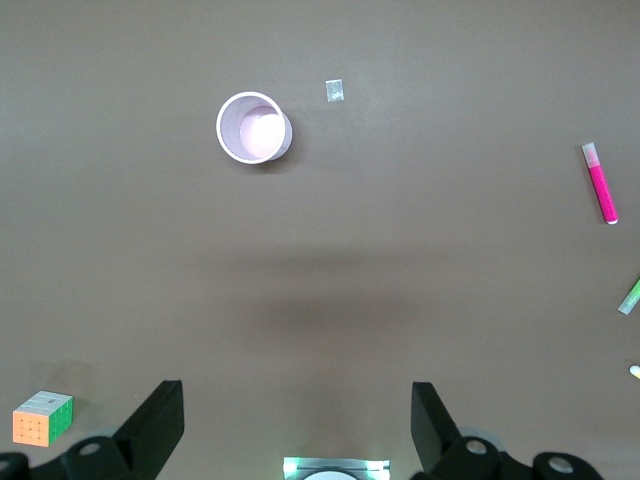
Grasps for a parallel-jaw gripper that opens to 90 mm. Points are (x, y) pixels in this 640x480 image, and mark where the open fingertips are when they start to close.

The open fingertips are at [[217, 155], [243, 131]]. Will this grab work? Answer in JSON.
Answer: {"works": true}

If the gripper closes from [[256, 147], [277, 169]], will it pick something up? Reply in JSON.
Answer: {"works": true}

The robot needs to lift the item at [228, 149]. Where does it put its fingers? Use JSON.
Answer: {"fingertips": [[272, 132], [296, 132]]}

